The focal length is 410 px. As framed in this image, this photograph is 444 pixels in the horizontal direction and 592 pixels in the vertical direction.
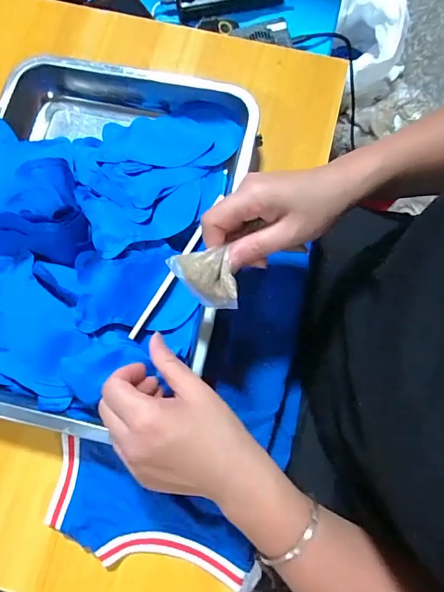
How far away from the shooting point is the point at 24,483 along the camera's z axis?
1.230 ft

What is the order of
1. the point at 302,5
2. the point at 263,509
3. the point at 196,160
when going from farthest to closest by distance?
the point at 302,5, the point at 196,160, the point at 263,509

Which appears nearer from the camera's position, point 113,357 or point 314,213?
point 314,213

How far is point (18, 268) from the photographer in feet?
1.159

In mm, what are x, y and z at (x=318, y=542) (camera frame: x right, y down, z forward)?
(64, 165, 286)

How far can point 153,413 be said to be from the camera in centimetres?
27.4

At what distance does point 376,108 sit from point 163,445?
0.883 metres

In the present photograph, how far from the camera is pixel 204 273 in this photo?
0.970ft

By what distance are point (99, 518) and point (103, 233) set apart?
0.822 ft

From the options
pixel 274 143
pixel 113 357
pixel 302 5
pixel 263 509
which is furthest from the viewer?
pixel 302 5

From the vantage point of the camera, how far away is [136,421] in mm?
268

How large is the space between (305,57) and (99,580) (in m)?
0.584

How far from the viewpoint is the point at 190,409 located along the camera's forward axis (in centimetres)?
28.7

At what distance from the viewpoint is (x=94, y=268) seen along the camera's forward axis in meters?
0.347

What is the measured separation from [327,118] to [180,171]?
8.02 inches

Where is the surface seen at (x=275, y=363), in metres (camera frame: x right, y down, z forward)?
(0.052, 0.065, 0.406)

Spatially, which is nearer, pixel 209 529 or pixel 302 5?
pixel 209 529

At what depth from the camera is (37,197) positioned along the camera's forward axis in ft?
1.171

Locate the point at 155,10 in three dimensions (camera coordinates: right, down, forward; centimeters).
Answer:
(-10.6, -44.9, 61.0)

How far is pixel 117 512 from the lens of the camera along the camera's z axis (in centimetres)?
36.3

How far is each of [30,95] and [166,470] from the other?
1.398 feet

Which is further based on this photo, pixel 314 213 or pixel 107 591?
pixel 107 591

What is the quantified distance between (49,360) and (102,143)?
9.27 inches
